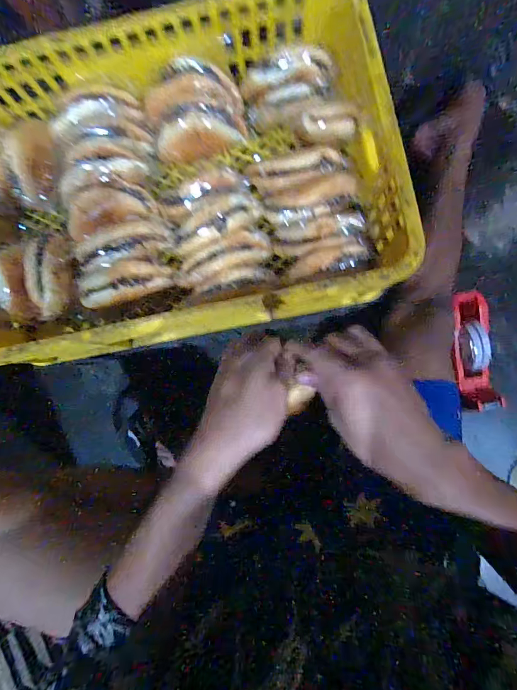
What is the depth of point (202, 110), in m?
0.544
